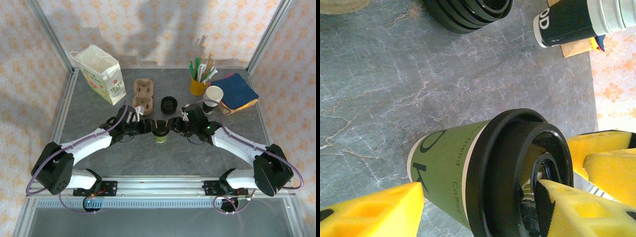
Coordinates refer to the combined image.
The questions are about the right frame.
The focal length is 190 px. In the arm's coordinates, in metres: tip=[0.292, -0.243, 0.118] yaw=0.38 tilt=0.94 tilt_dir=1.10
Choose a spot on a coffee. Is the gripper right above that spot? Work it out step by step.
Coffee: at (448, 172)
Where the gripper would land: (478, 190)
Offset right in the picture ≈ 0.001 m
Offset up in the picture ≈ 0.005 m
Picture right, in the arm's axes = (cos(yaw), sin(yaw)) = (cos(0.38), sin(0.38)) = (0.929, 0.371)
Picture up, in the arm's axes = (-sin(yaw), cos(yaw)) = (-0.371, 0.929)
Move = offset right × picture right + offset up × picture up = 0.001 × (0.929, 0.371) + 0.005 × (-0.371, 0.929) = (-0.001, 0.005) m
New position = tip + move = (0.292, -0.243) + (-0.001, 0.005) = (0.291, -0.238) m
Distance to move = √((-0.001)² + 0.005²) = 0.005 m
Lined up (within 0.02 m)? 0.005 < 0.02, so yes
